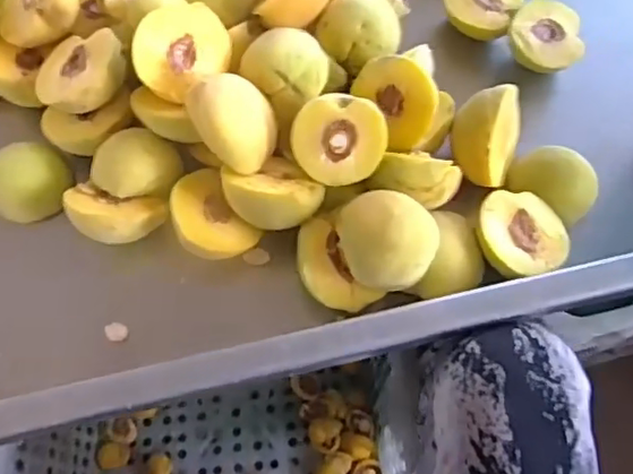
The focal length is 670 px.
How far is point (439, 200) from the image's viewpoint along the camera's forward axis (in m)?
0.447

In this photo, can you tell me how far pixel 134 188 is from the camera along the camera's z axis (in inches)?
17.62

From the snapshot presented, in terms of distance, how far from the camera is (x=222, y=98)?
1.378 feet

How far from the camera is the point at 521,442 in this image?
1.213 feet

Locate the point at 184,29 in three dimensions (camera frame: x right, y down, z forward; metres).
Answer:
(-0.091, -0.143, 0.446)

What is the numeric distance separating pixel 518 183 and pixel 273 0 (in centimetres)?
22.2

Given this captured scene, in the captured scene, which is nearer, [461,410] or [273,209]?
[461,410]

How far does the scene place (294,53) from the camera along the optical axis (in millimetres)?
444

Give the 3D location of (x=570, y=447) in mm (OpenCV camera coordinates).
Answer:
(136, 110, 372)

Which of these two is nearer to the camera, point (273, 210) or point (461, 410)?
point (461, 410)

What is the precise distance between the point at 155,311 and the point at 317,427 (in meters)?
0.363

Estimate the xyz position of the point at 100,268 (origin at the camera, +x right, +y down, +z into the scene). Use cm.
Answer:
(-15.2, 2.0, 48.0)

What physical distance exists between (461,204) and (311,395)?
1.331 ft

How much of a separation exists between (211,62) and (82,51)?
95mm

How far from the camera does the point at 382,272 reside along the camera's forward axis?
1.370 ft

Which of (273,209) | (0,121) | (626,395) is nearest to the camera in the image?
(273,209)

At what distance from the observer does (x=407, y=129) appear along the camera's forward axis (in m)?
0.455

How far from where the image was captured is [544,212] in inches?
18.18

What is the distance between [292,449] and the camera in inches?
31.33

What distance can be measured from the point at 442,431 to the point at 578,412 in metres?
0.075

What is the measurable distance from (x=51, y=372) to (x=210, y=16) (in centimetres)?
26.3

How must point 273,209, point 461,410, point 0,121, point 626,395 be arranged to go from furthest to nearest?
point 626,395 → point 0,121 → point 273,209 → point 461,410

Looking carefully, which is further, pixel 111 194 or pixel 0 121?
pixel 0 121
